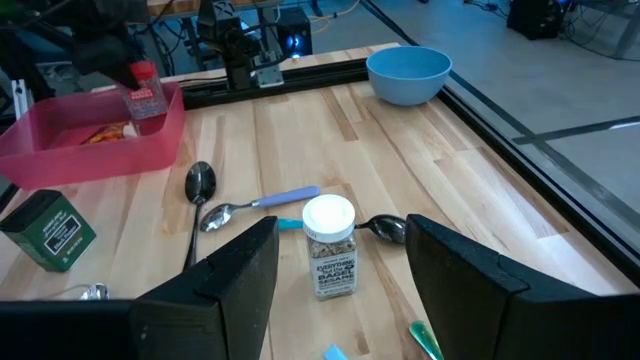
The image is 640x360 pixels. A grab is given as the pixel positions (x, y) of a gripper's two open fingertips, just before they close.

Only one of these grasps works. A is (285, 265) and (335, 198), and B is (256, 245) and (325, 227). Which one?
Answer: A

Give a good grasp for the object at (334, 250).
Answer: [[293, 241], [364, 230]]

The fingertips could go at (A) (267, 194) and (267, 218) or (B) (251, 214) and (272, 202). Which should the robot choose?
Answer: A

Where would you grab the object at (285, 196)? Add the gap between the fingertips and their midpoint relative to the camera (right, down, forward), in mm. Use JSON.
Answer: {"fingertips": [[245, 199], [254, 224]], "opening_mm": 50, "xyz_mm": [-90, 45, 427]}

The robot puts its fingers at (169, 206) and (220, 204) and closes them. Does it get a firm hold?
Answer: No

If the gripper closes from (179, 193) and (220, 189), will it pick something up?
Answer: Yes

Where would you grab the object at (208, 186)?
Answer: [[180, 189], [223, 185]]

